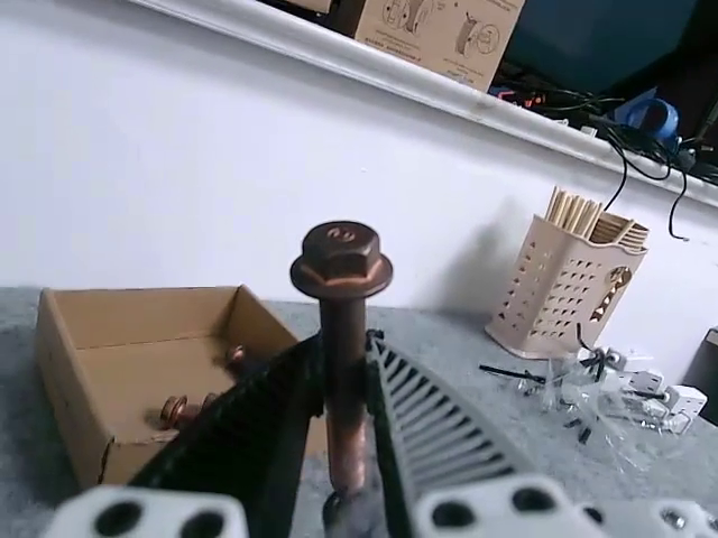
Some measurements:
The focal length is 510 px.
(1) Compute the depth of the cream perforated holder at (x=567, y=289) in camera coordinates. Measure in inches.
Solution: 25.8 in.
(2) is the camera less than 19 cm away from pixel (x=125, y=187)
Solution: Nope.
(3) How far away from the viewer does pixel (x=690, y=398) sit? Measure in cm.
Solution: 64.8 cm.
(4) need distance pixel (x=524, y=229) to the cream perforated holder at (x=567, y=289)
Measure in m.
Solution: 0.110 m.
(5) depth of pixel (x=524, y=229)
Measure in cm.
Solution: 71.8 cm.
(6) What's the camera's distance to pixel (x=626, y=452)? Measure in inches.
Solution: 18.7 in.
